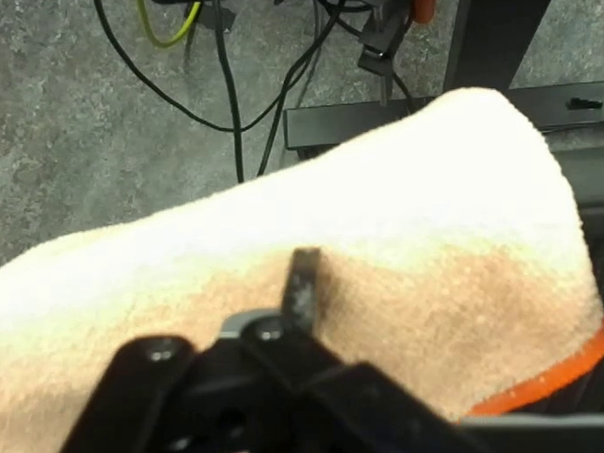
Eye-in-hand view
the cloth @ column 400, row 194 depth estimate = 6 in.
point column 309, row 139 to the cloth @ column 400, row 194 straight line = 38 in.
distance camera to point column 55, row 335 = 7 in.
